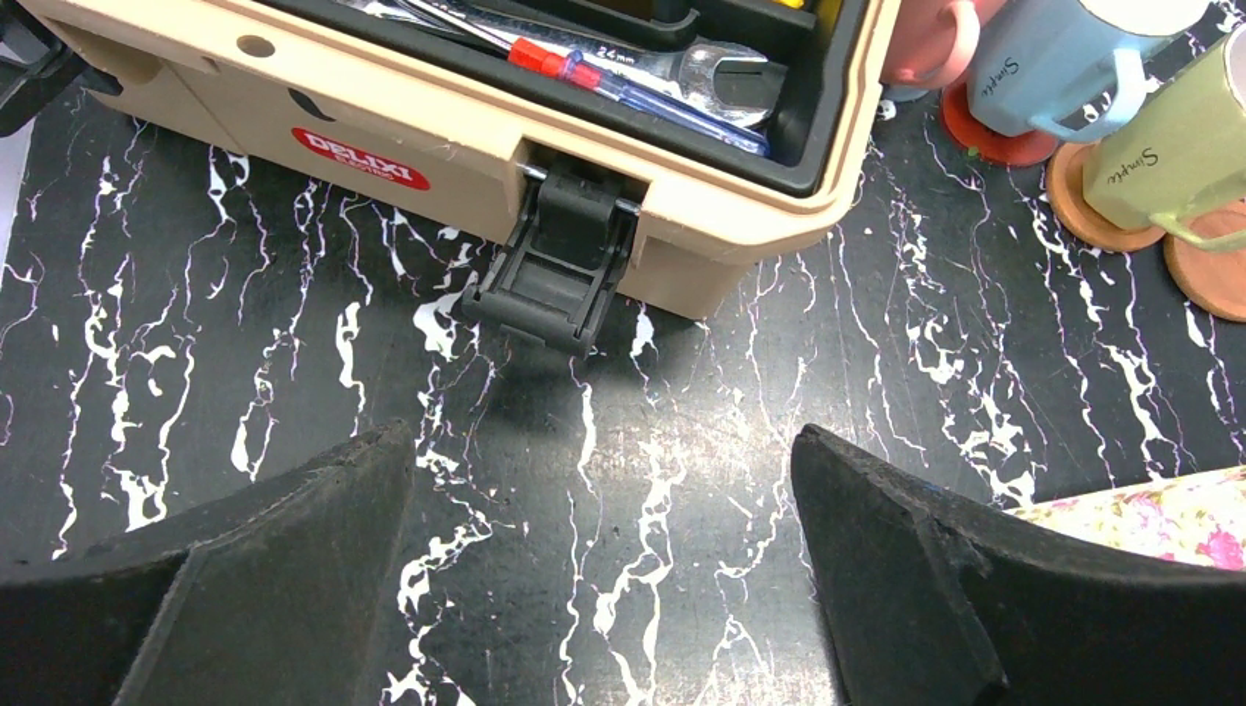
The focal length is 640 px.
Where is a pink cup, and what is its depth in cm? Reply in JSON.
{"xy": [936, 33], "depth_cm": 37.2}
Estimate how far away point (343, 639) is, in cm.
10.9
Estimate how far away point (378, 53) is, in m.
0.232
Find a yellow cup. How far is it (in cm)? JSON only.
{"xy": [1165, 169], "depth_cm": 36.8}
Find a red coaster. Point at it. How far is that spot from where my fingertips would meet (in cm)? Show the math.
Where the fingertips would meet: at (601, 435), depth ≈ 14.9 cm
Red coaster: at (1023, 150), depth ≈ 44.1 cm
Ahead = object depth - fingertip depth = 44.1 - 14.9 = 29.2 cm
Right of the fingertips ≈ 29.1 cm
Down from the fingertips ≈ -16.4 cm
Distance = sqrt(ahead^2 + right^2 + down^2) = sqrt(29.2^2 + 29.1^2 + (-16.4)^2) = 44.4 cm
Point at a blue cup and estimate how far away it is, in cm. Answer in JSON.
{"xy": [1061, 47], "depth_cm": 35.9}
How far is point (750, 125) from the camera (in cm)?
27.8
